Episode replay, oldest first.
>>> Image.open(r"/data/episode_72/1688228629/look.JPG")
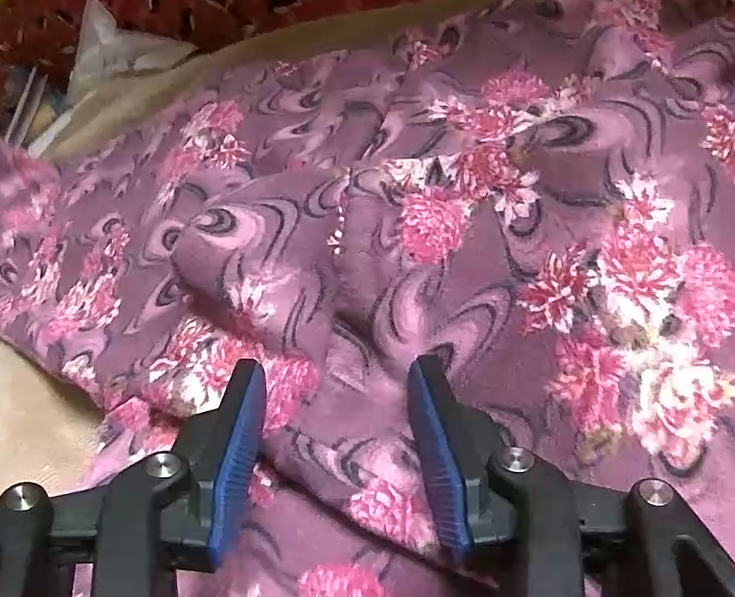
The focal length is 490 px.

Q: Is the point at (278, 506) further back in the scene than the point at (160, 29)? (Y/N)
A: N
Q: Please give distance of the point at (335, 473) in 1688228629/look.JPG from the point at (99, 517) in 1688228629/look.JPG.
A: 5.5 centimeters
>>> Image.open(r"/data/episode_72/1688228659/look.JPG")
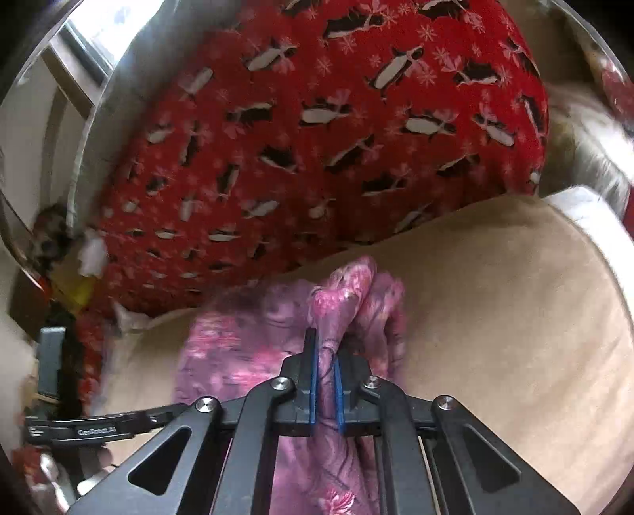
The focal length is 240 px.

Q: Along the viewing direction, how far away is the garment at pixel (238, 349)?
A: 19.9 centimeters
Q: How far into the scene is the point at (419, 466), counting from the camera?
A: 4.3 centimeters
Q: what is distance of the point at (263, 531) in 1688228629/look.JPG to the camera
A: 10.8 centimeters
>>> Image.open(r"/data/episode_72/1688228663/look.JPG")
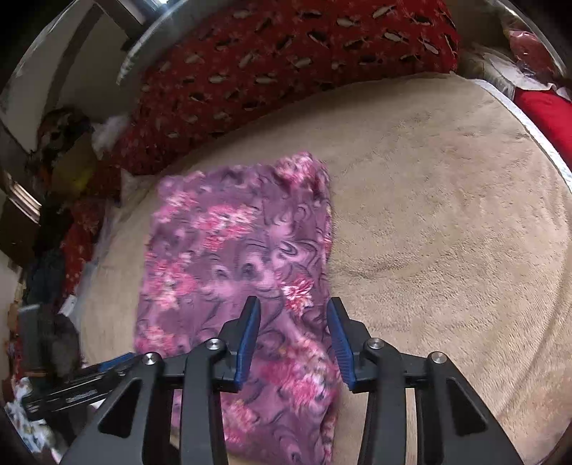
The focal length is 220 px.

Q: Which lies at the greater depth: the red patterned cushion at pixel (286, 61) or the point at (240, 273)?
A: The red patterned cushion at pixel (286, 61)
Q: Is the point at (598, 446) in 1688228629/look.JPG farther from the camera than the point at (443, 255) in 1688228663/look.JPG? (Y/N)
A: N
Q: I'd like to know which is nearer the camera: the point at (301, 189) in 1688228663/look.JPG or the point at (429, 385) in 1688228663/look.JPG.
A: The point at (429, 385) in 1688228663/look.JPG
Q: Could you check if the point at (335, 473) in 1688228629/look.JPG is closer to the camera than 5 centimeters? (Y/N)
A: N
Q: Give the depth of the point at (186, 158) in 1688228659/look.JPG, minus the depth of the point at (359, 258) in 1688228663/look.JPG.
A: 6.4 centimeters
